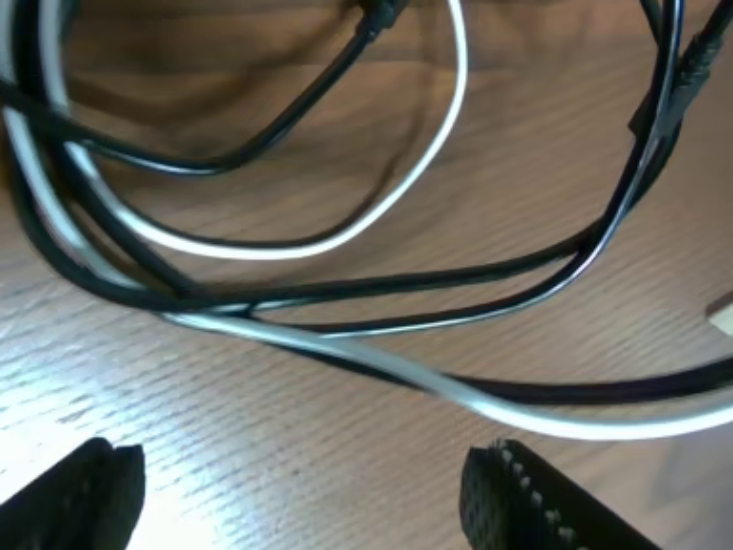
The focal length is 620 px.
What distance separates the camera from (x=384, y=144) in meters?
0.186

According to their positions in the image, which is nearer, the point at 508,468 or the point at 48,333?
the point at 508,468

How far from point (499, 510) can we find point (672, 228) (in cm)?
22.2

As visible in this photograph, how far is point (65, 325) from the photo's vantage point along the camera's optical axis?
14.5 cm

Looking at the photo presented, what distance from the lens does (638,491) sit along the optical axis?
0.307 meters

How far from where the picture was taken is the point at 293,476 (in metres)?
0.193

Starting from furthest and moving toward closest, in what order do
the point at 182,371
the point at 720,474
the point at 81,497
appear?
the point at 720,474
the point at 182,371
the point at 81,497

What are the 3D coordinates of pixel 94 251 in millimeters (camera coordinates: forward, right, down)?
(145, -66, -6)

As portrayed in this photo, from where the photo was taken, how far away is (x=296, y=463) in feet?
0.631

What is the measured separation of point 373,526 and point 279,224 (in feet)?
0.370

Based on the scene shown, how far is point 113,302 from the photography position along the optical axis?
0.149m

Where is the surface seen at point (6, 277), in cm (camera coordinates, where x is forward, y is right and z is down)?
(13.5, -8.3, 0.1)

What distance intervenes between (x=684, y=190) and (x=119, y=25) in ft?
0.779

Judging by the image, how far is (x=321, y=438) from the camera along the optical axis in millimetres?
196

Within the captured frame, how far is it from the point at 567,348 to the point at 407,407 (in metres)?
0.079

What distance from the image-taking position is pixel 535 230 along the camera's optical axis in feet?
0.752

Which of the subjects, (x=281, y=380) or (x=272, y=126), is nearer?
(x=272, y=126)

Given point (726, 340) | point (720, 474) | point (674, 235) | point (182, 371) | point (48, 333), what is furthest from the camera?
point (720, 474)

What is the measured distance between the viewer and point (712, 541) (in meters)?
0.360

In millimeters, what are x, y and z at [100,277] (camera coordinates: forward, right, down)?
(146, -65, 1)

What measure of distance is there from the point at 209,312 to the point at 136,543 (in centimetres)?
6.8

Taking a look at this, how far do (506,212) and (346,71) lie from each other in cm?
7.9
